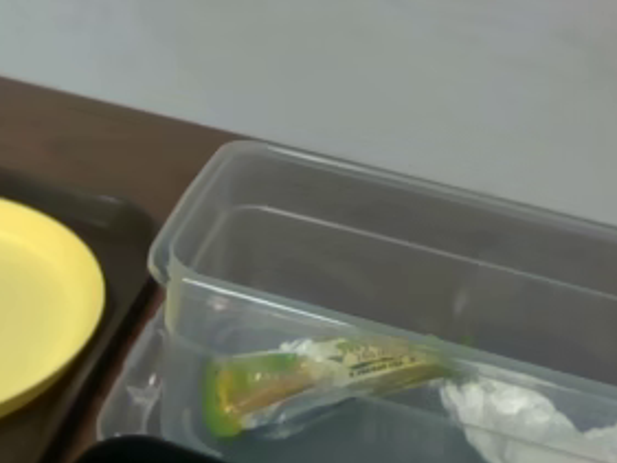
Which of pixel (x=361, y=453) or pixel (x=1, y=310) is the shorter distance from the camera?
Pixel (x=361, y=453).
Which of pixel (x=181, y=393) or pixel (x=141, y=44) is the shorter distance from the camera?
Pixel (x=181, y=393).
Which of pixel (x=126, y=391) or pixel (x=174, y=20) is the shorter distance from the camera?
Pixel (x=126, y=391).
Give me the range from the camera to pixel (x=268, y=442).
30.4 centimetres.
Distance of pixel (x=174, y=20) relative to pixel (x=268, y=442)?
39.6 centimetres.
